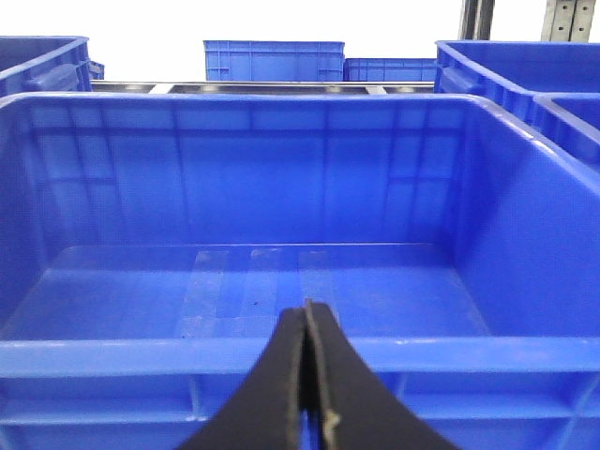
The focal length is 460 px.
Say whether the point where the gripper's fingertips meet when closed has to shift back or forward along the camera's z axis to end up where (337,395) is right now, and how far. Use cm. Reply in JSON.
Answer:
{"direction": "back", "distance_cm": 4.2}

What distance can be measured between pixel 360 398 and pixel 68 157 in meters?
0.422

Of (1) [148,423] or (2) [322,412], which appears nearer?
(2) [322,412]

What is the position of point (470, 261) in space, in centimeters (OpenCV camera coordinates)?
(14.7, 4.0, 40.8)

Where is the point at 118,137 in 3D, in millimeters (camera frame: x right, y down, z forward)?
(-166, -70, 414)

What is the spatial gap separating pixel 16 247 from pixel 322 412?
1.313ft

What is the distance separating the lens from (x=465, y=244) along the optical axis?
1.377ft

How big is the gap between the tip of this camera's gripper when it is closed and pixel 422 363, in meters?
0.047

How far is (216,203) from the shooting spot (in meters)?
0.448

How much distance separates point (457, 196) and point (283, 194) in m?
0.165

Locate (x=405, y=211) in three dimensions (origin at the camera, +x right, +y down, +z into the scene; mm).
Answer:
(101, -4, 458)

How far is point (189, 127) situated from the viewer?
1.347 ft

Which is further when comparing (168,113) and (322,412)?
(168,113)

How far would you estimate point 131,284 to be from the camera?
0.419 m

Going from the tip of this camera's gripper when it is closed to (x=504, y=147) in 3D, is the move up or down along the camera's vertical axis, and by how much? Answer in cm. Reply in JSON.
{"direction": "up", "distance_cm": 8.3}

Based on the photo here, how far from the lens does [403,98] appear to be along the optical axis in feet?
1.332

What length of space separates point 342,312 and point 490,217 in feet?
0.470

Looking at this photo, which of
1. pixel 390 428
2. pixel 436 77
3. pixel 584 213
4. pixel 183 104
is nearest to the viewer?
pixel 390 428

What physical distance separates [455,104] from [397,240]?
0.474 feet

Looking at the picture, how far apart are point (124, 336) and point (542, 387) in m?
0.305

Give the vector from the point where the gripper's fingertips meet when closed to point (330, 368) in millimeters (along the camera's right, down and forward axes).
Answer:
(4, -4, -34)

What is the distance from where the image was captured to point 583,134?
0.338 meters

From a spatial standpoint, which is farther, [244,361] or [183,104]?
[183,104]

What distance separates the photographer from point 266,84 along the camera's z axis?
3.236ft

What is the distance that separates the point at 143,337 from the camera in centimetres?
36.2

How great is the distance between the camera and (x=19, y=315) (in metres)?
0.379

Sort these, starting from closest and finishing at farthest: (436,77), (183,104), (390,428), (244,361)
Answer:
(390,428) → (244,361) → (183,104) → (436,77)
